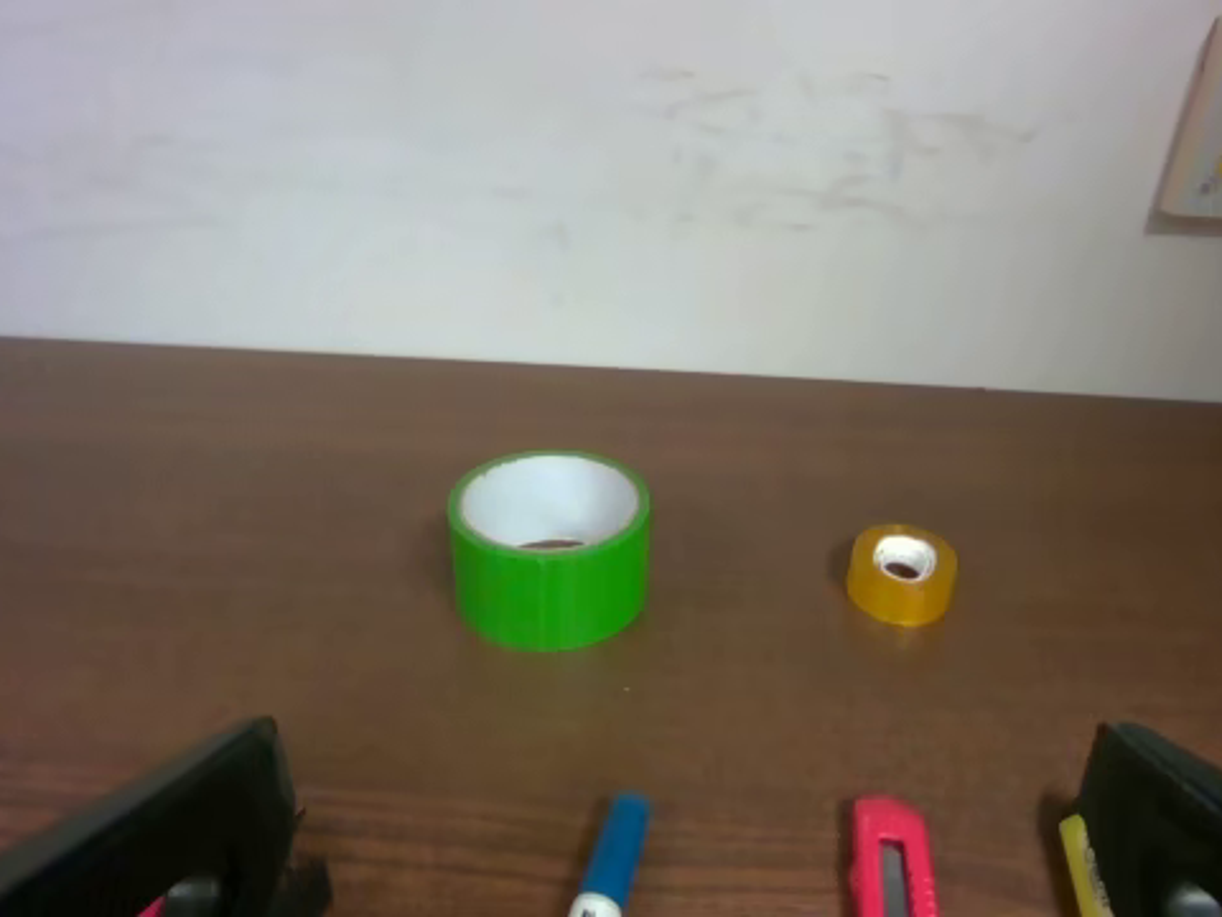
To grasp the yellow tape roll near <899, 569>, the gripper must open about 4.7 centimetres.
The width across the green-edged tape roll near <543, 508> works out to 8.2 centimetres.
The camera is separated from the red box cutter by 26.3 centimetres.
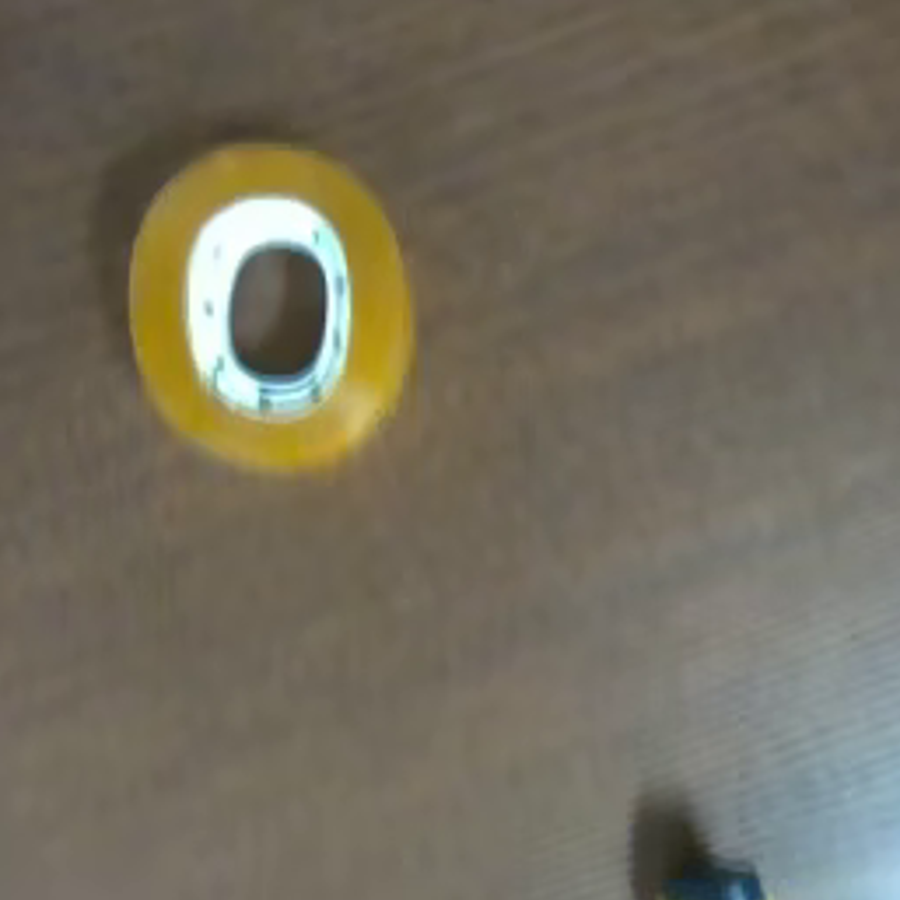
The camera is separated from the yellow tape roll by 20.8 centimetres.
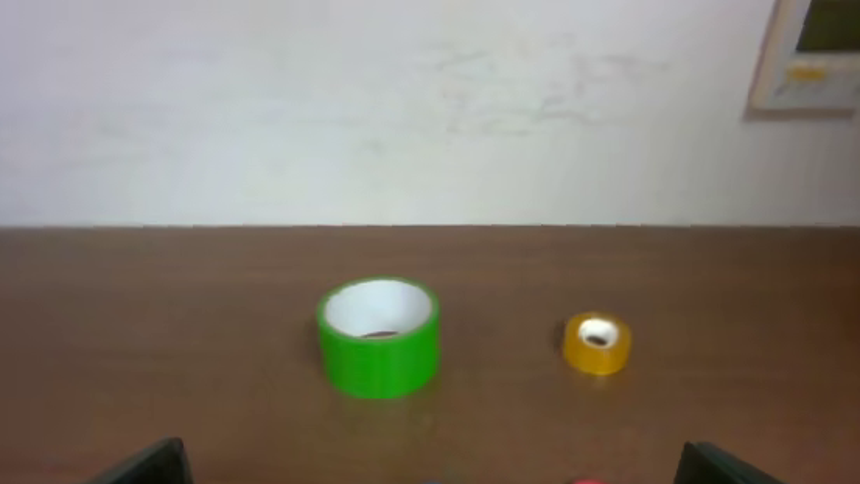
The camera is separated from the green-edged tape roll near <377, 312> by 41.9 centimetres.
